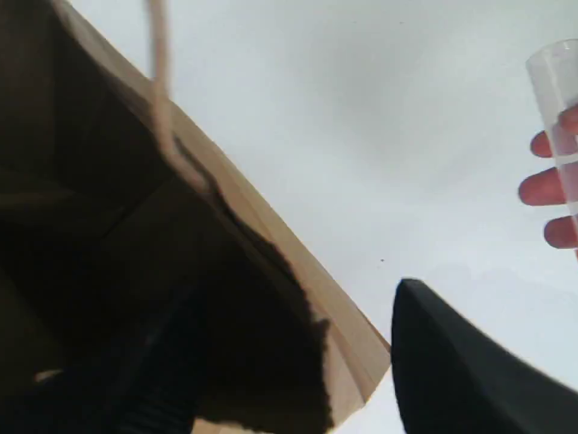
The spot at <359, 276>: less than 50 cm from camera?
Yes.
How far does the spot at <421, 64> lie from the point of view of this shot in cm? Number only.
40.8
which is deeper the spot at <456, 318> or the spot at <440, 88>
spot at <440, 88>
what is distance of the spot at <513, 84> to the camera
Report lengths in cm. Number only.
39.4
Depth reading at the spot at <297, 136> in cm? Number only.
41.3
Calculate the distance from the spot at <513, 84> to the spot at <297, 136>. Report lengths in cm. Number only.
16.2
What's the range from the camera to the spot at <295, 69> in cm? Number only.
42.3
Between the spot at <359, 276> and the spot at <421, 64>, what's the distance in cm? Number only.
16.6
